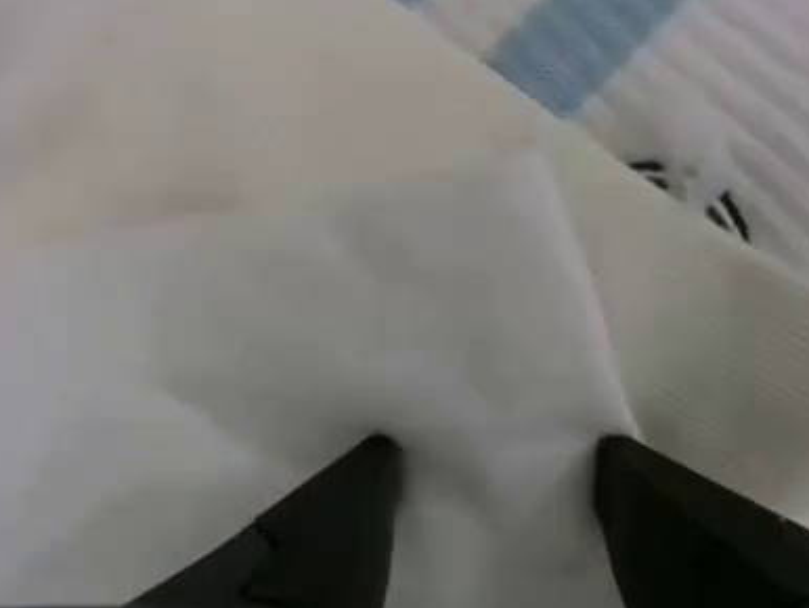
gripper lateral delta to the white cloth near <411, 275>: Left: 16 mm.
the white cloth near <411, 275> offset above or below gripper aim (wrist camera): Up: 32 mm.
the white cloth near <411, 275> depth value: 101 mm.
